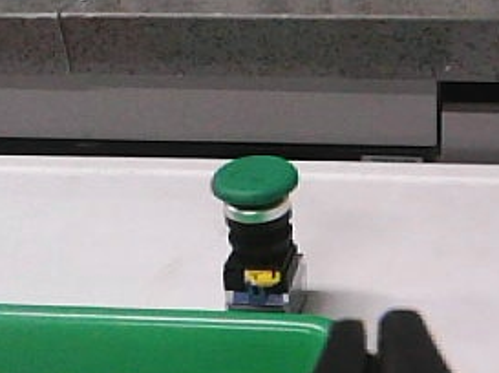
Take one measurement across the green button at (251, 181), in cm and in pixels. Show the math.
Physical size ~ 3.6 cm
Opposite edges: (212, 181), (297, 181)
Size in pixels = 297 - 212 = 85 px
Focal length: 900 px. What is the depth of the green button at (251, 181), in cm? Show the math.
Depth = focal length * physical size / size in pixels = 900 * 3.6 / 85 = 38.1 cm
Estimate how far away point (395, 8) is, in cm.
52.9
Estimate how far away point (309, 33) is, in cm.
52.0
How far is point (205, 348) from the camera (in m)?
0.38
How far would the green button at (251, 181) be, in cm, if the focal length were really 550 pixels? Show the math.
Depth = focal length * physical size / size in pixels = 550 * 3.6 / 85 = 23.3 cm
